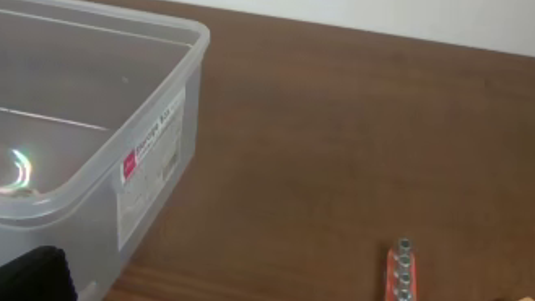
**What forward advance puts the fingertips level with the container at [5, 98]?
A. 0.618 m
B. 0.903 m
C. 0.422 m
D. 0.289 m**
D

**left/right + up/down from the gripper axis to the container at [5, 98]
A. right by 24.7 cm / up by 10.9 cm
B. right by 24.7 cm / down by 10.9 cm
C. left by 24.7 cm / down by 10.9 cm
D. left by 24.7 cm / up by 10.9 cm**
C

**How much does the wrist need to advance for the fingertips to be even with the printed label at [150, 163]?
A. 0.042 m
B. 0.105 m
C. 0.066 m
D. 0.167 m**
D

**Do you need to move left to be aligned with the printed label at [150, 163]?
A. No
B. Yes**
B

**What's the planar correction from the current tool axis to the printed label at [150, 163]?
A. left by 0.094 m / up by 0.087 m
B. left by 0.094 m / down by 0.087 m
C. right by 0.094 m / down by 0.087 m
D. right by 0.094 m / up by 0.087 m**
B

